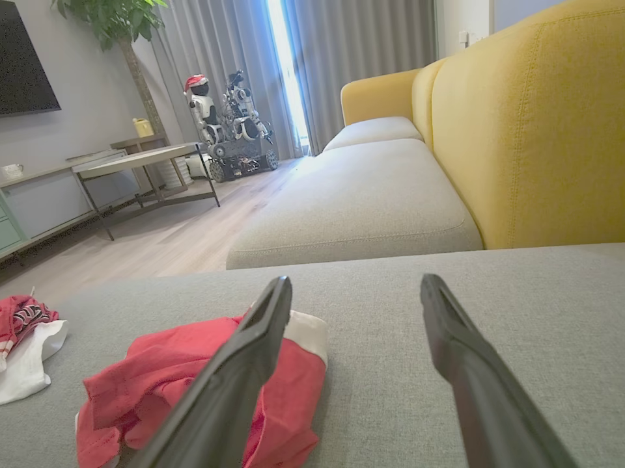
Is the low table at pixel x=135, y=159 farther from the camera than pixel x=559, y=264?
Yes.
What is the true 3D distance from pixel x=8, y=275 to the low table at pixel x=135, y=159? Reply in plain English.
That's roughly 103.2cm.
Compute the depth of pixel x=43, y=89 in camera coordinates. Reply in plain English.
I'd say 258.4cm.
